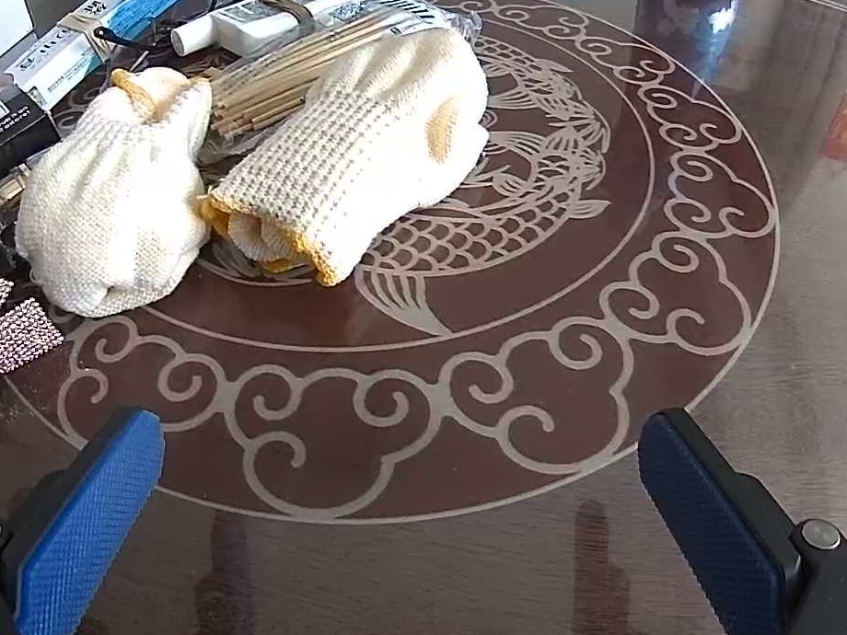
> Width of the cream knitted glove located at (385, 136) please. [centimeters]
Maybe 5.1 centimeters.
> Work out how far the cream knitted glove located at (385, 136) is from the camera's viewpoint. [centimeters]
It's 17.1 centimeters away.
